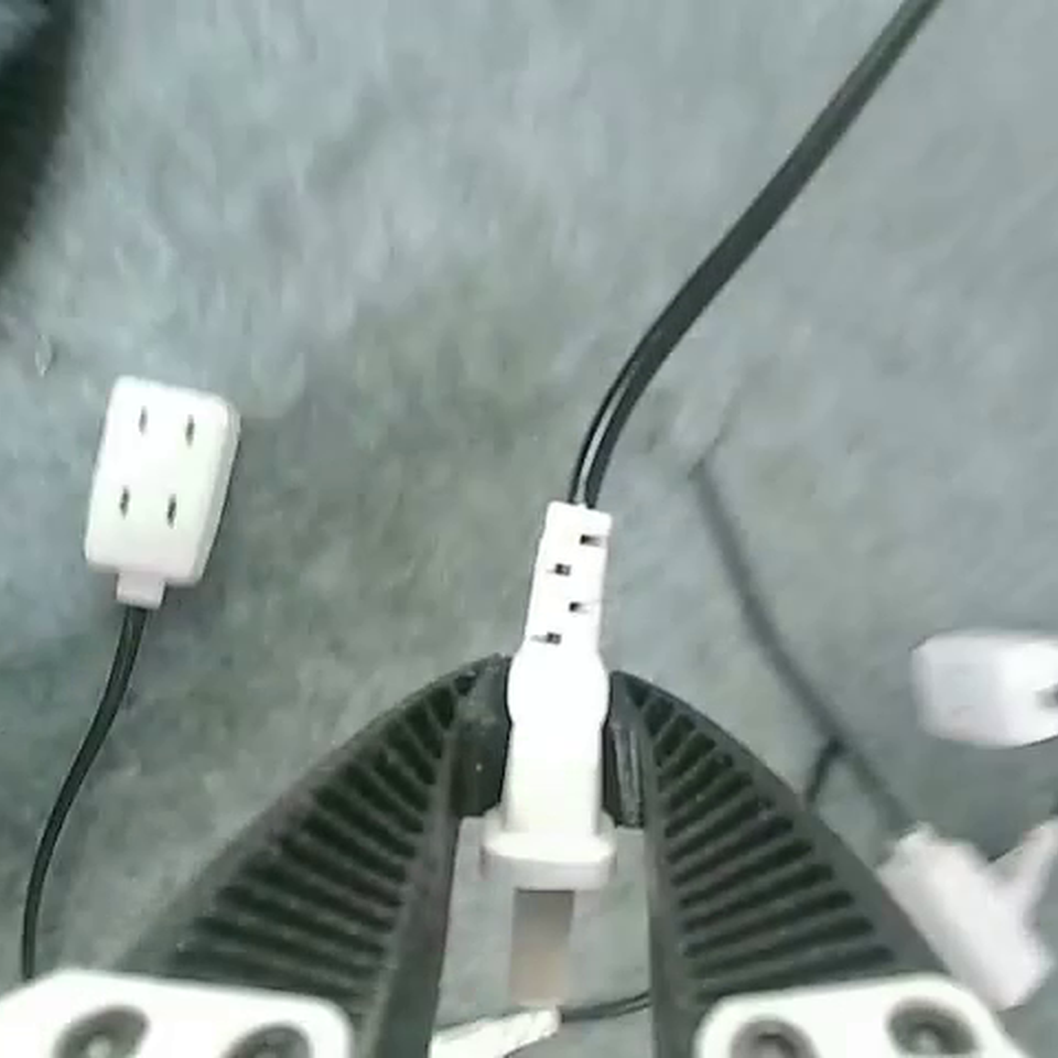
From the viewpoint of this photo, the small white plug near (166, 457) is 26.6 centimeters away.
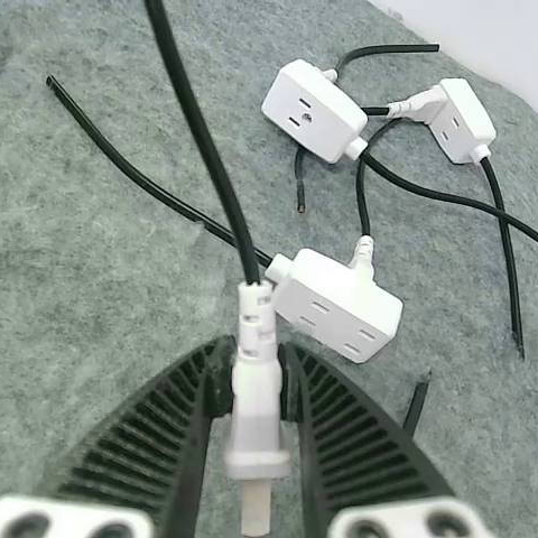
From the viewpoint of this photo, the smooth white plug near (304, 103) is 25.5 centimeters away.
